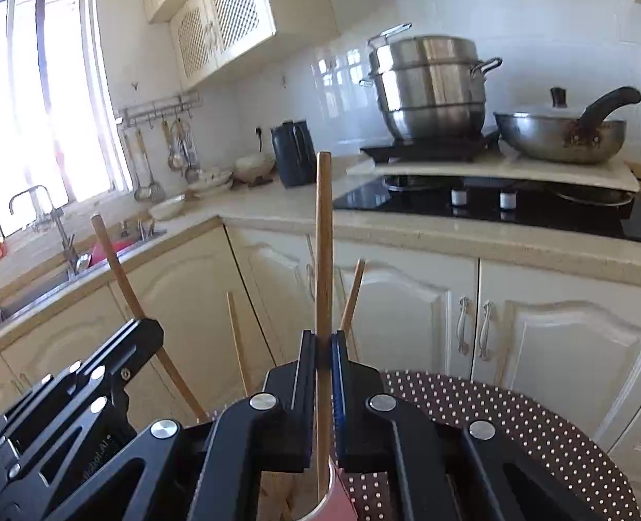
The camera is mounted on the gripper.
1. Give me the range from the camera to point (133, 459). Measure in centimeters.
5.4
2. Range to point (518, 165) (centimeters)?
50.6
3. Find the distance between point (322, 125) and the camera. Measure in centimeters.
131.7
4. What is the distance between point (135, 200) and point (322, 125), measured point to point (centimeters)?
92.4
